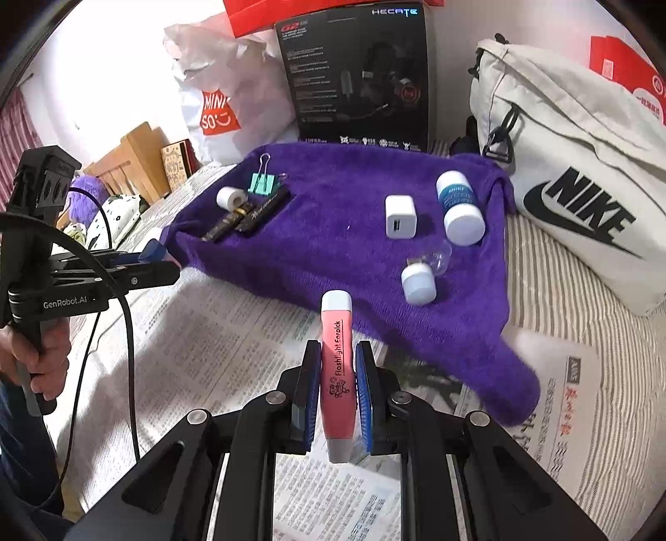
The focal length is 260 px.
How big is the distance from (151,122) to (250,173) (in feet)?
2.287

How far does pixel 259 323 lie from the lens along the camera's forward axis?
195 mm

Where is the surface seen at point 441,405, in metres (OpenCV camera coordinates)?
(0.064, 0.075, 0.138)

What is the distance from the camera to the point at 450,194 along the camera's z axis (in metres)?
0.205

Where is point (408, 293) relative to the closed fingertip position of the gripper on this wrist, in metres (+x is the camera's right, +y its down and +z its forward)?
(0.046, -0.030, 0.043)

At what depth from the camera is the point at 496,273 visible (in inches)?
5.91

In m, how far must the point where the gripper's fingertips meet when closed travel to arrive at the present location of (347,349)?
0.014

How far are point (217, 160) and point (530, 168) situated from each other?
48.3 cm

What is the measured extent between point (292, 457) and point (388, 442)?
98 millimetres

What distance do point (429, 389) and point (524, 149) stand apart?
0.751 ft

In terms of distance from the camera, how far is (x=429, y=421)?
0.218 feet

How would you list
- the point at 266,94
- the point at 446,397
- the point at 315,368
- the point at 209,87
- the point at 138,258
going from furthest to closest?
1. the point at 266,94
2. the point at 209,87
3. the point at 138,258
4. the point at 446,397
5. the point at 315,368

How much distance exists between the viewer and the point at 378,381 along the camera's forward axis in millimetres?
88

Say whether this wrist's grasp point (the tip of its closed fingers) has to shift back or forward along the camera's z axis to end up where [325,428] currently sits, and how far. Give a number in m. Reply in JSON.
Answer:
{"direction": "back", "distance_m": 0.027}

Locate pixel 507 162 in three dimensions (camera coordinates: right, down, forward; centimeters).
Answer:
(16.9, -12.3, 19.5)

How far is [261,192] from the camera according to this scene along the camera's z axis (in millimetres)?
301

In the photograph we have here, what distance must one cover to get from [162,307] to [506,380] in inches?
11.82

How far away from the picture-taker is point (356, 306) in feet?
0.508

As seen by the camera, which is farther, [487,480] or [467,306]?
[467,306]

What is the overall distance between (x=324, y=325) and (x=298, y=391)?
0.045 meters

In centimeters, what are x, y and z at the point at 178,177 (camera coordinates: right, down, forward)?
(-53.2, -35.5, 66.8)

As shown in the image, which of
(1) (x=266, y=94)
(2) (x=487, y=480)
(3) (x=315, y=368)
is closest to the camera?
(2) (x=487, y=480)

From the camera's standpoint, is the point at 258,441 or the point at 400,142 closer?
the point at 258,441

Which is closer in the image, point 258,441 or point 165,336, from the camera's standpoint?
point 258,441

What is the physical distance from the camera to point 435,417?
68 mm

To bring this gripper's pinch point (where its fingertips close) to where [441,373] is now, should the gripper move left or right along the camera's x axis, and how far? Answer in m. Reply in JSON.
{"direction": "right", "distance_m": 0.065}

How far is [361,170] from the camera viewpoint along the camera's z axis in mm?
294
